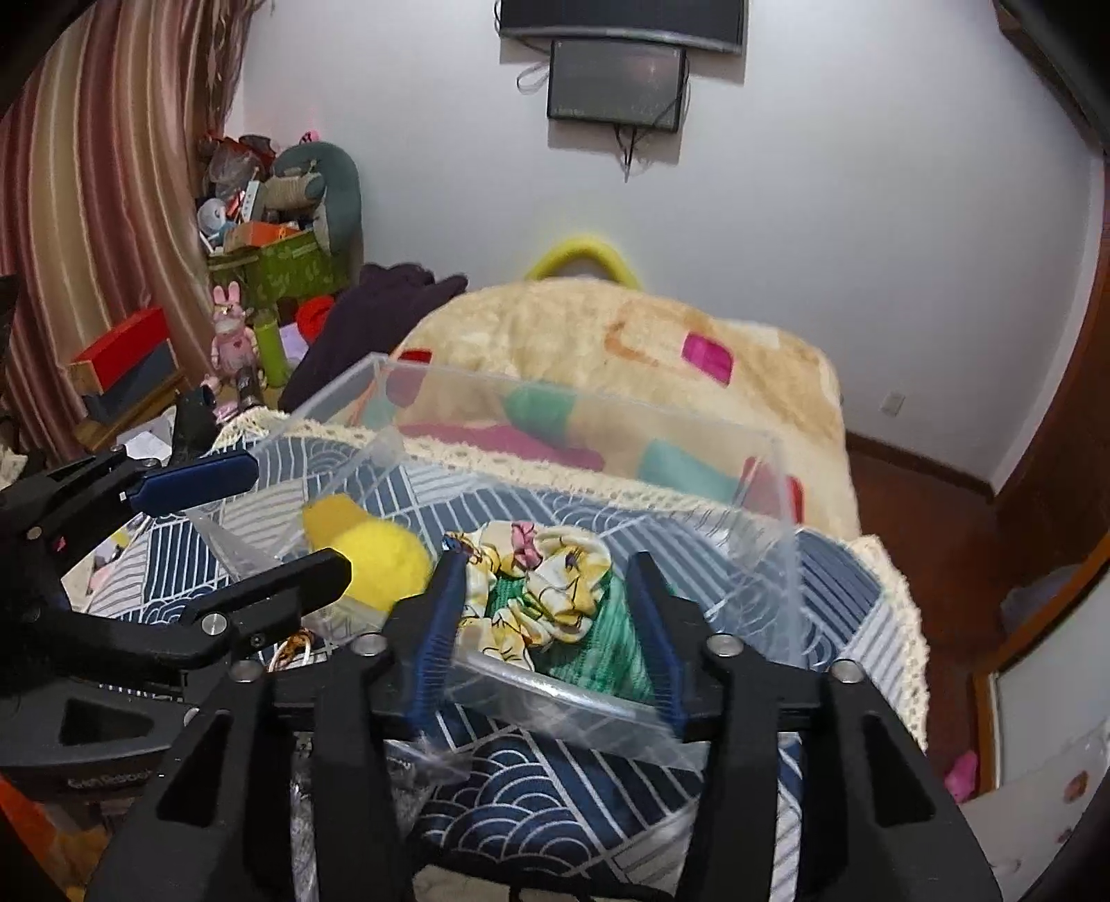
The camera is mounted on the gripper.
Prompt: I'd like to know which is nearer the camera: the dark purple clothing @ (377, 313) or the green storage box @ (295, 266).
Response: the dark purple clothing

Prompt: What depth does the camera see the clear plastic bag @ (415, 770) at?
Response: about 14 cm

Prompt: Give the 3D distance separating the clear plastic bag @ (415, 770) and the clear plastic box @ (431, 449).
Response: about 21 cm

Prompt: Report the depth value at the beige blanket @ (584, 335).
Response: about 60 cm

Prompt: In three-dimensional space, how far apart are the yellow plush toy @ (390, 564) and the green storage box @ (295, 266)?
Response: about 155 cm

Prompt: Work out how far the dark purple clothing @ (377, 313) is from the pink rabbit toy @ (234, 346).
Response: about 48 cm

